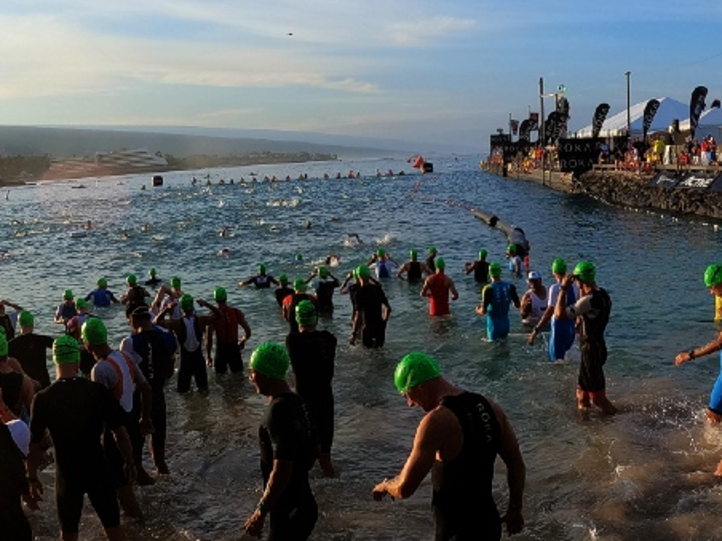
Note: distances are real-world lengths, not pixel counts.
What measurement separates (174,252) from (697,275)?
2189 centimetres

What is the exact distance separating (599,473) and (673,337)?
295 inches

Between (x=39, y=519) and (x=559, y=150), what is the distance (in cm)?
5463

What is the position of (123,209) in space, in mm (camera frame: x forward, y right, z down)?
(71154, -16194, -4212)

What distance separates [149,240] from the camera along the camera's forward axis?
44.8m

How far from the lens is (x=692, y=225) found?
35.3m

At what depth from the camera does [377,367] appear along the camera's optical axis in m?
14.2

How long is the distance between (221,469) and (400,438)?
195 centimetres

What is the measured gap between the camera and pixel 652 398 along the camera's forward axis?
11.3 meters

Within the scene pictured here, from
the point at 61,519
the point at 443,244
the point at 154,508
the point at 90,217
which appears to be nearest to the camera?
the point at 61,519

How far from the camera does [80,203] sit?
83038mm

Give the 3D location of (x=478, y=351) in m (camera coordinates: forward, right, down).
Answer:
(14.72, 1.84, 1.25)

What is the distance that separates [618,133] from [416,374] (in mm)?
59977

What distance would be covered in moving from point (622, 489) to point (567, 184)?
2131 inches

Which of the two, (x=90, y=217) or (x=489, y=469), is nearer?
(x=489, y=469)

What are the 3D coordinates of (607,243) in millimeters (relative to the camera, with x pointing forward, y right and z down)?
(31596, 8294, -899)

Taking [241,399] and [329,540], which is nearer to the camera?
[329,540]

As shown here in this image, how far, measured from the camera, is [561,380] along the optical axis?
12.4 metres

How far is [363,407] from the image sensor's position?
473 inches

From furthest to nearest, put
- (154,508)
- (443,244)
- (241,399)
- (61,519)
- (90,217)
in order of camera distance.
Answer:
(90,217) → (443,244) → (241,399) → (154,508) → (61,519)

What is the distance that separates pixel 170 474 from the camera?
9.72 m

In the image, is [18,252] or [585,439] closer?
[585,439]

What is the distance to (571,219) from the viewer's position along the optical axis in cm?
4271
